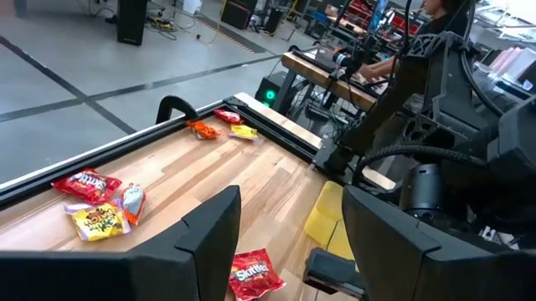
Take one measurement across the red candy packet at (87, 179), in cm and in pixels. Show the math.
True size ≈ 5.1 cm
Edge pixels: (80, 198), (92, 169)
Apparent size = √((92 - 80)² + (198 - 169)²) = 31 px
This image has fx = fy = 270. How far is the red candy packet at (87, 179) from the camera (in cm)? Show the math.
Depth = focal length × true size / apparent size = 270 × 5.1 / 31 = 44.4 cm
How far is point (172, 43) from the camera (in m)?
3.646
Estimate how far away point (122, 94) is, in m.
2.296
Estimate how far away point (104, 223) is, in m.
0.385
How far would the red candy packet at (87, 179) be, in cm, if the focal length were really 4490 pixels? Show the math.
Depth = focal length × true size / apparent size = 4490 × 5.1 / 31 = 738.7 cm
